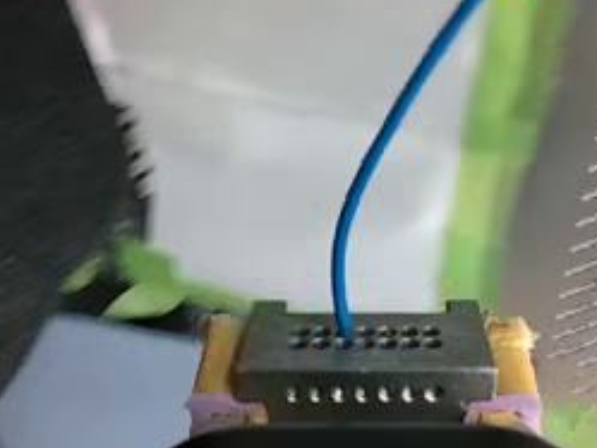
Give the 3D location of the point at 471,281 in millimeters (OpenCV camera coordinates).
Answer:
(120, 40, 494)

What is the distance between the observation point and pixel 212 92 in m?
0.52

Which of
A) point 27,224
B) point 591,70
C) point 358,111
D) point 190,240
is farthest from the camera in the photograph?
point 190,240

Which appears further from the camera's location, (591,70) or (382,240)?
(382,240)

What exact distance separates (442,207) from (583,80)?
0.13 metres

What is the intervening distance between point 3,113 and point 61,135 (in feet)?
0.16

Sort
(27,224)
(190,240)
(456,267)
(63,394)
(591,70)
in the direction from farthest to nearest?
(63,394) > (190,240) > (27,224) > (456,267) > (591,70)

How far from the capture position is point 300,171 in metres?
0.51

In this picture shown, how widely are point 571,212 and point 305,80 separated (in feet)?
0.60

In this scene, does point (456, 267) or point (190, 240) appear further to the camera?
point (190, 240)

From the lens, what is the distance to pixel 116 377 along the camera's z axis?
0.69m

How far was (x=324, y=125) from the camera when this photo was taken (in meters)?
0.47

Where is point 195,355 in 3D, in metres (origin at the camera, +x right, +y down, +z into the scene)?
(-0.089, 0.114, 0.632)

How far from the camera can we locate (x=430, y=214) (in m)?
0.47

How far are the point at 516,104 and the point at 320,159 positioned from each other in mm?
148

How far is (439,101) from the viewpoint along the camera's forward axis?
0.42 m

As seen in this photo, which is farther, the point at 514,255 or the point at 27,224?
the point at 27,224

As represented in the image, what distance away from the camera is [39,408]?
769 millimetres

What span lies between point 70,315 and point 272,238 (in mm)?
245

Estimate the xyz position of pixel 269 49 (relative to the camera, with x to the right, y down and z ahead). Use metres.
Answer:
(-0.018, -0.112, 0.467)

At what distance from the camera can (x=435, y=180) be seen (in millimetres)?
455

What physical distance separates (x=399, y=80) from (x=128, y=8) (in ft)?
0.68

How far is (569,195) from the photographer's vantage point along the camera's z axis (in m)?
0.42
